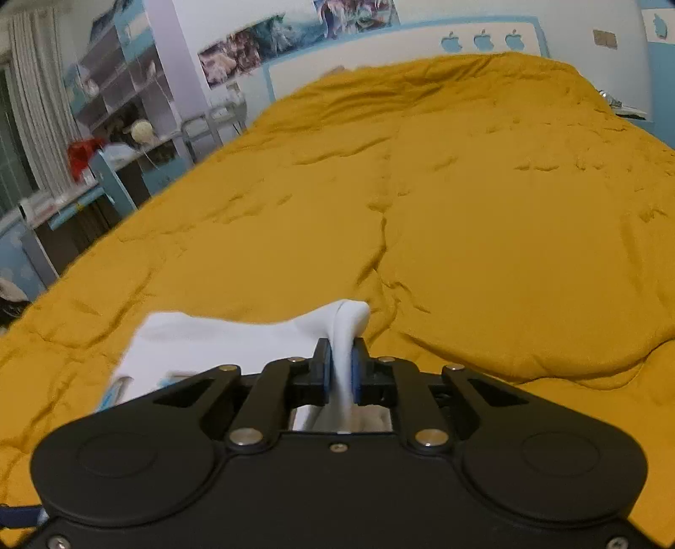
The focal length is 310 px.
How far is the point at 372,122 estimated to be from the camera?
0.976 metres

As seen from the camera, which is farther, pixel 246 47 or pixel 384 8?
pixel 246 47

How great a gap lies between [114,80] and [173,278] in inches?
83.83

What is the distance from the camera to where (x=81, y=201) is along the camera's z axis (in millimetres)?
1392

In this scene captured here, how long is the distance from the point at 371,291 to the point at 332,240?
0.369 ft

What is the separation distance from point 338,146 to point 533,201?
61.0 centimetres

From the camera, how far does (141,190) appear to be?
1.680 meters

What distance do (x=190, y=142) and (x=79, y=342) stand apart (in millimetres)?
1494

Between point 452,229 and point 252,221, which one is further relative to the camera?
point 252,221

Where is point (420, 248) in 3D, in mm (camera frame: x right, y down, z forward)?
(77, -26, 300)

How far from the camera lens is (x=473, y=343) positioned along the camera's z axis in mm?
191

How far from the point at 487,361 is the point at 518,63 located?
1.424m

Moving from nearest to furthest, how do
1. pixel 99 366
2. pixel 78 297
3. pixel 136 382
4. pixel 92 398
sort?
1. pixel 136 382
2. pixel 92 398
3. pixel 99 366
4. pixel 78 297

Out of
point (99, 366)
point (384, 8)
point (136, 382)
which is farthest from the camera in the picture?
point (384, 8)

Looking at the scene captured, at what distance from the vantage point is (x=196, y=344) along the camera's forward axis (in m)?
0.219

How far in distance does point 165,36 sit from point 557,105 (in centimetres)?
206.2

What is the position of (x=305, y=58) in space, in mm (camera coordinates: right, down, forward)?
(-199, -1182, 1403)

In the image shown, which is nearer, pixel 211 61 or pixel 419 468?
pixel 419 468

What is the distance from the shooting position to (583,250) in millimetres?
223

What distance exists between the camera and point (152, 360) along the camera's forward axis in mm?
207

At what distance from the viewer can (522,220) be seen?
11.38 inches

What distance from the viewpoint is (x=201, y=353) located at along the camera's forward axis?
0.202 metres

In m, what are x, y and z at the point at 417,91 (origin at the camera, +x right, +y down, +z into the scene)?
(0.307, -0.741, 1.081)
